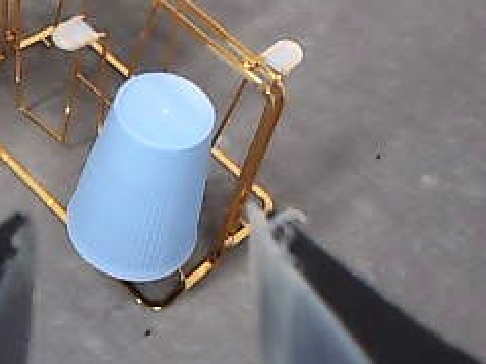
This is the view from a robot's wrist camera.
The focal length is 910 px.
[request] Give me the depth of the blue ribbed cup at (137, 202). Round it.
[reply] About 50 centimeters.
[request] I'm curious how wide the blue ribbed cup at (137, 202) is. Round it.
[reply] About 7 centimeters.
